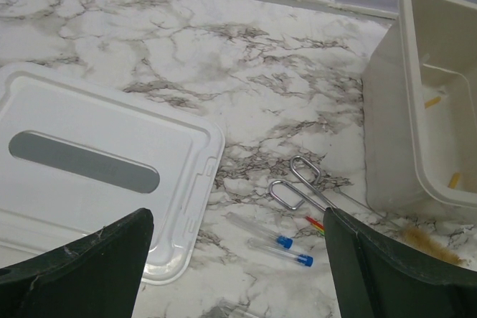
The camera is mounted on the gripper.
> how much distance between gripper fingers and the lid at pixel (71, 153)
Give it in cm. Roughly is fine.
approximately 30 cm
